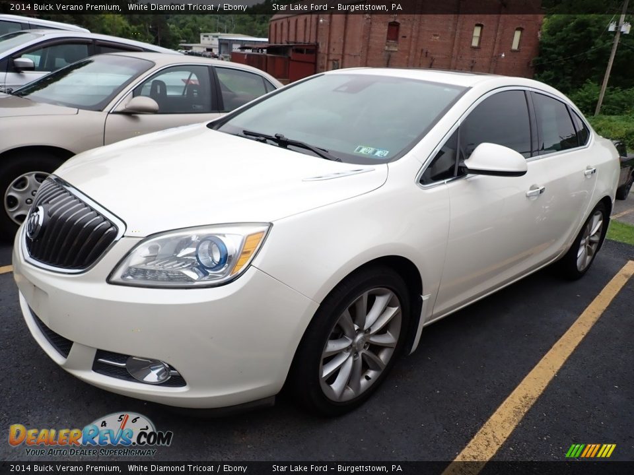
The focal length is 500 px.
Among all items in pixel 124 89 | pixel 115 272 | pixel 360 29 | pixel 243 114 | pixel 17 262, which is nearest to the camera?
pixel 115 272

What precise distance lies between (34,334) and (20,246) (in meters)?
0.42

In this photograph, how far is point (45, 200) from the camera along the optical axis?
2.33 m

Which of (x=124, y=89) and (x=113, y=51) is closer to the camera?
(x=124, y=89)

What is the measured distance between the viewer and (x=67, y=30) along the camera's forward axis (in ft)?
27.4

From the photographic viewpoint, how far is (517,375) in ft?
9.66

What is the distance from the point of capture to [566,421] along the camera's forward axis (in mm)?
2559

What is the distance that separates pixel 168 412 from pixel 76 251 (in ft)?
2.69

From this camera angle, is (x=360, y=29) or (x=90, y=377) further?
(x=360, y=29)

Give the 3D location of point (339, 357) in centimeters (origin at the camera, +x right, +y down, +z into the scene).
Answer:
(10, 55, 228)

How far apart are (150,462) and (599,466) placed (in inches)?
78.7

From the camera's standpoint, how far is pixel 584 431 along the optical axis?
249 cm

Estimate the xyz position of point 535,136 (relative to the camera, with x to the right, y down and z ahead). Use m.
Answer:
(1.46, -0.68, 3.33)

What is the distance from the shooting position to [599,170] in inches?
155

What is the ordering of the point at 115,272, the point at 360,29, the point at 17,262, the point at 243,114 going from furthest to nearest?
1. the point at 360,29
2. the point at 243,114
3. the point at 17,262
4. the point at 115,272

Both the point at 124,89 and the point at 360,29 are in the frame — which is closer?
the point at 124,89

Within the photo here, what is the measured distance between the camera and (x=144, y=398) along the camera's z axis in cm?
192

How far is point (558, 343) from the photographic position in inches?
132

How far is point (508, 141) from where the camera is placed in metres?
3.08

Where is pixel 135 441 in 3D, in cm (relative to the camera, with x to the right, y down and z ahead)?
(-78, 88, 215)

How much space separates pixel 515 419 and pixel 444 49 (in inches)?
1670

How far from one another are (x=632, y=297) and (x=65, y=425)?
429 cm

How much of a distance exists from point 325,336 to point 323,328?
44 millimetres
